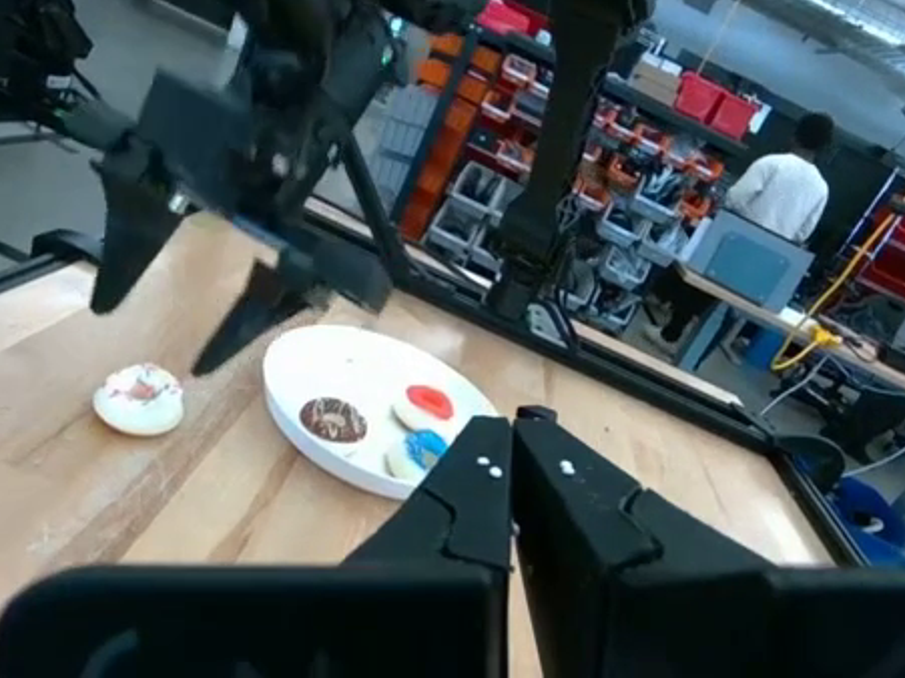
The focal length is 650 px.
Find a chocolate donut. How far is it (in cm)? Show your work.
Location: (332, 418)
Edge pixels: (301, 409), (366, 431)
Size in the image = sqrt((366 - 301)**2 + (431 - 409)**2) = 69 px
Actual size ~ 4.7 cm
Distance = focal length * actual size / size in the image = 650 * 4.7 / 69 = 44.3 cm
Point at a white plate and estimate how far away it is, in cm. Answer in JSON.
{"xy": [328, 360], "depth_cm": 51.5}
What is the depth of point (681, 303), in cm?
237.1
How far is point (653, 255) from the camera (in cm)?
212.9
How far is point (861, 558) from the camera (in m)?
0.605
